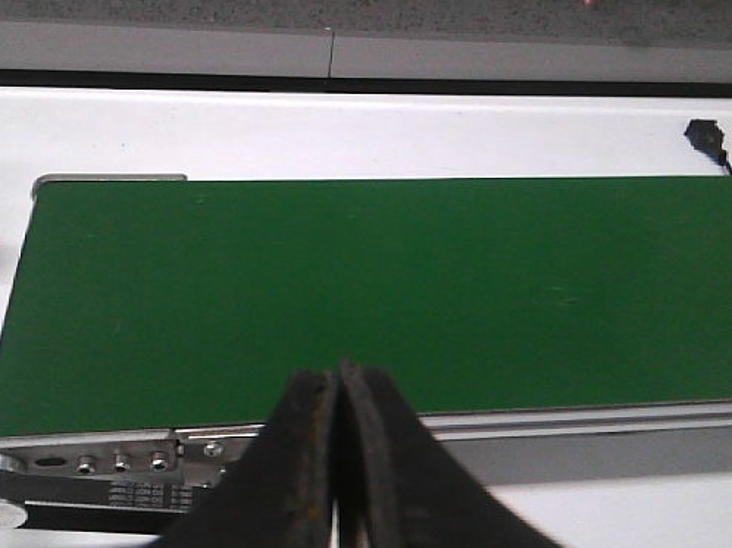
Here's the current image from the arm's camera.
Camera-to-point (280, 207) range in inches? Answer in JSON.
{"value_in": 15.2}
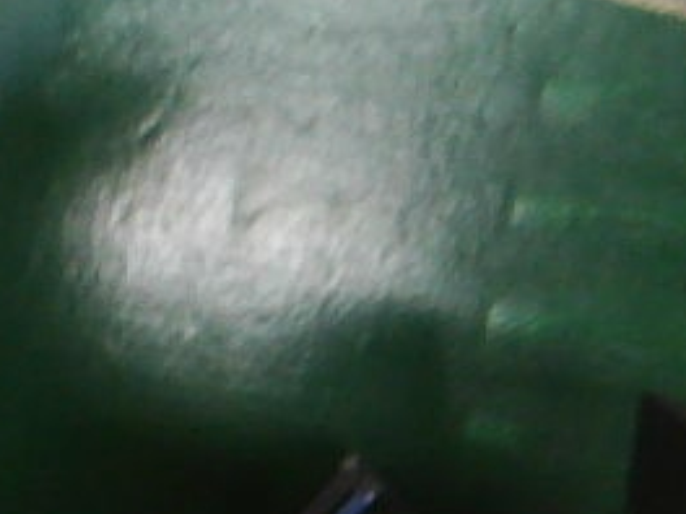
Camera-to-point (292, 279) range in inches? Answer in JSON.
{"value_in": 6.6}
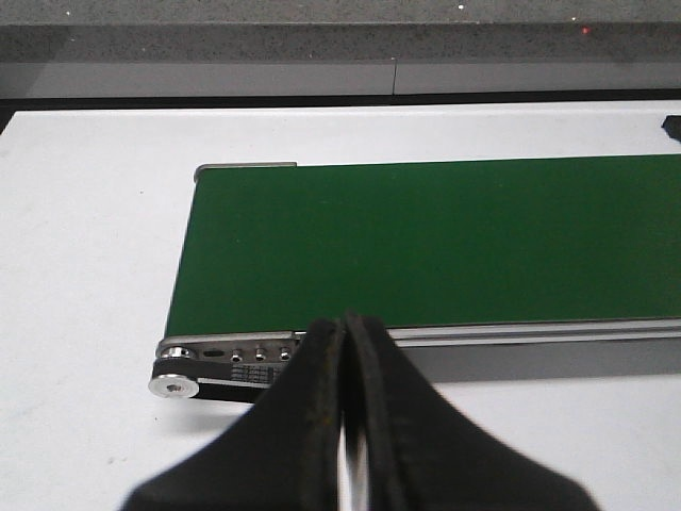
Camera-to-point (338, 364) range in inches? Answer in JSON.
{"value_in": 3.6}
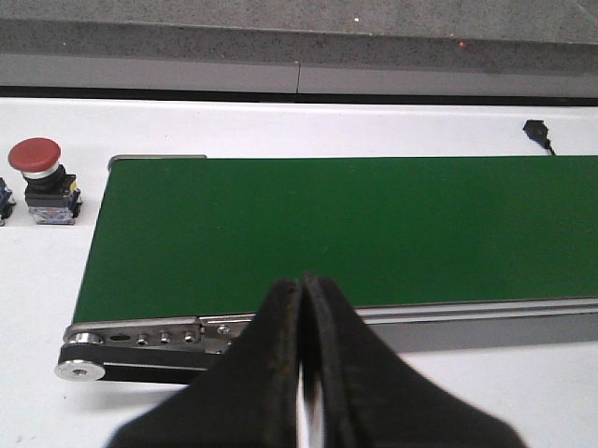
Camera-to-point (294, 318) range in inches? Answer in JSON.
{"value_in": 3.6}
